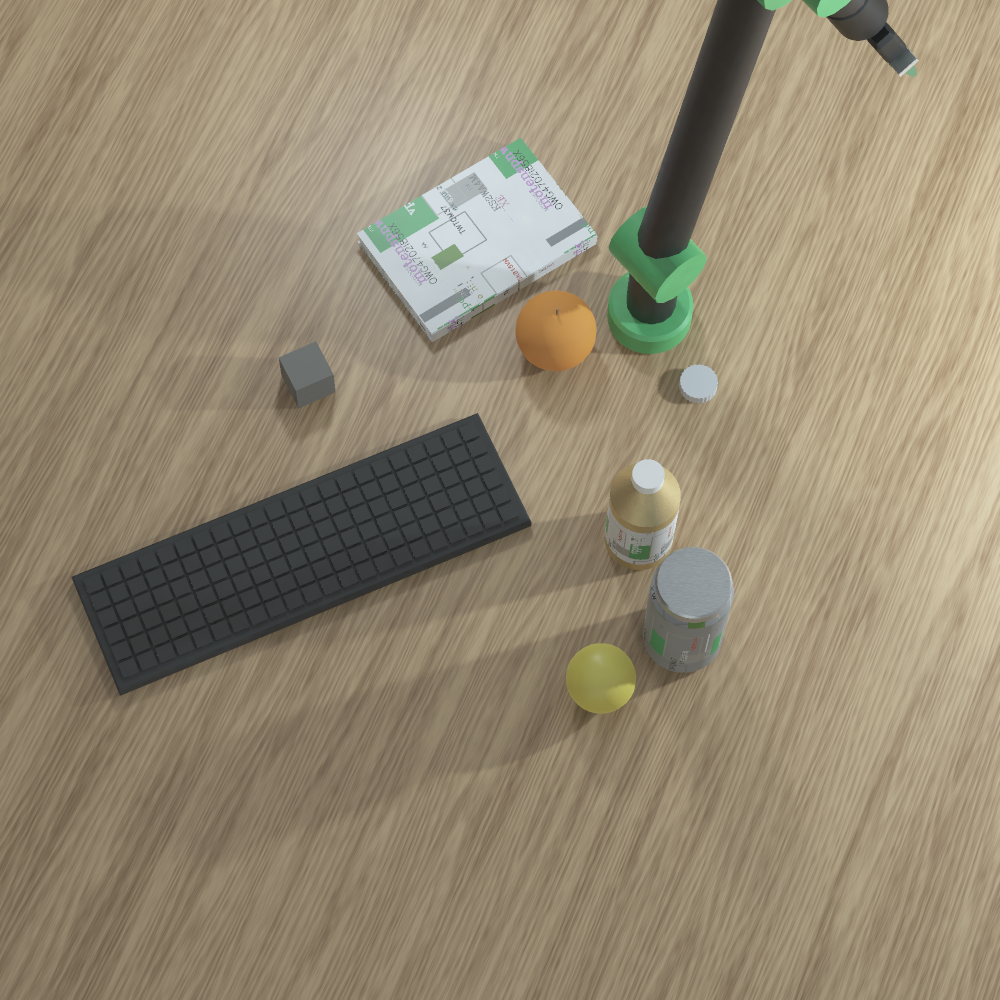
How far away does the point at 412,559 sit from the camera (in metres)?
2.480

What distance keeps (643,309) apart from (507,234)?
0.591 feet

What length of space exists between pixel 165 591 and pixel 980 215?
0.932 m

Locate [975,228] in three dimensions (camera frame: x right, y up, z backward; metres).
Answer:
(0.496, 0.283, -2.649)

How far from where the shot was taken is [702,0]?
108.54 inches

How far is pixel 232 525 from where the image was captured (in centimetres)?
249.3

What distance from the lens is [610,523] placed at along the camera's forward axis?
2.441 m

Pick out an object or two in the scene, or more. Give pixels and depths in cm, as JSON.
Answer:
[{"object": "book", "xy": [476, 239], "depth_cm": 261.8}, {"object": "keyboard", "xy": [299, 553], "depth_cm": 248.1}]

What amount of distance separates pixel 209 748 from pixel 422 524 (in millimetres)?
302

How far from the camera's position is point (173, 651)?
8.007 feet

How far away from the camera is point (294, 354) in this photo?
2.539m

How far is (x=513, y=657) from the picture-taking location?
2.459 m

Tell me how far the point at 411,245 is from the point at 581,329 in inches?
8.48

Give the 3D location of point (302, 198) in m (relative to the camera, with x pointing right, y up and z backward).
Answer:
(-0.207, 0.315, -2.657)

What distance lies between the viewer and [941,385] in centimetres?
257.7

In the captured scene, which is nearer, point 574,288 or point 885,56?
point 885,56

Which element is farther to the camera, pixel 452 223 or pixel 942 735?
pixel 452 223

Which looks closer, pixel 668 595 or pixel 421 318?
pixel 668 595
